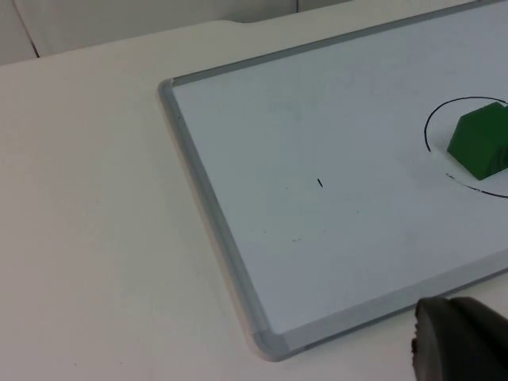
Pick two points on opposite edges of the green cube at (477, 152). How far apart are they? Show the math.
Real size ≈ 6.9 cm
Edges: (477, 109), (477, 178)
Size in the image = 178 - 109 = 69 px
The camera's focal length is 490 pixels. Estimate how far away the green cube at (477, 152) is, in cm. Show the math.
Depth = focal length × real size / size in the image = 490 × 6.9 / 69 = 49.0 cm
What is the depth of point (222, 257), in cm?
45.3
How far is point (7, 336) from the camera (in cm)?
41.1
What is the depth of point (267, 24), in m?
0.72
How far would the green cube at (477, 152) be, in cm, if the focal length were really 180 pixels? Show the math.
Depth = focal length × real size / size in the image = 180 × 6.9 / 69 = 18.0 cm
